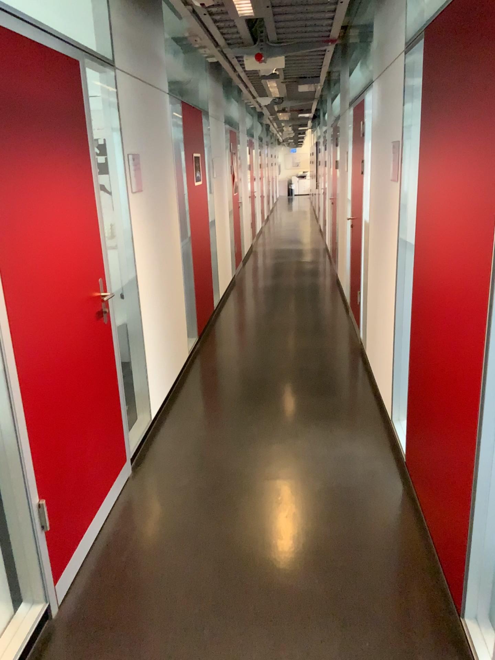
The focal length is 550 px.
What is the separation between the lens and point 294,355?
4824 mm

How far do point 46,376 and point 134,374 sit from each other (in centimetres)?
127

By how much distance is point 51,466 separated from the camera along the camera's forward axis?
2.09 meters

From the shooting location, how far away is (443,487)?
6.66 ft

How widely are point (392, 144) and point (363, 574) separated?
91.7 inches

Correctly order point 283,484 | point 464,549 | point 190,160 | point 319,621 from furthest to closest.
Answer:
point 190,160, point 283,484, point 319,621, point 464,549

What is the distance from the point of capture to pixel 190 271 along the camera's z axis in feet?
16.1

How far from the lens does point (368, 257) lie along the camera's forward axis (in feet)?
13.7

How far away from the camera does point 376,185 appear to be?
3797 millimetres

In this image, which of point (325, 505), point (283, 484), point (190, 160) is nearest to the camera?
point (325, 505)

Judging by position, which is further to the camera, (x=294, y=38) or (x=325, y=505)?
(x=294, y=38)

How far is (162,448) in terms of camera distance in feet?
10.8

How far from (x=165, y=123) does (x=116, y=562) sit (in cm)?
297

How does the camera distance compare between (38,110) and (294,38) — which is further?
(294,38)

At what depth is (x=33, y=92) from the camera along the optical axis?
1.99 m

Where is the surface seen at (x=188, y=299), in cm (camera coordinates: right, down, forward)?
(-51, -21, 482)

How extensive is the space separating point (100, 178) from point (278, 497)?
5.97 ft

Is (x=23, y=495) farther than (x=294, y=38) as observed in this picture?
No

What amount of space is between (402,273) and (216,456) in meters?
1.47

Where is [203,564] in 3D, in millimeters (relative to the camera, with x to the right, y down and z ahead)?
(-182, 1029, 2340)

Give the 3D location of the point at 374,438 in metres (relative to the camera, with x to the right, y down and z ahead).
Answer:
(0.77, 0.70, 3.33)

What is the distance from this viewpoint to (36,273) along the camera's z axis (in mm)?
1972

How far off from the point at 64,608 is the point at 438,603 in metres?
1.44
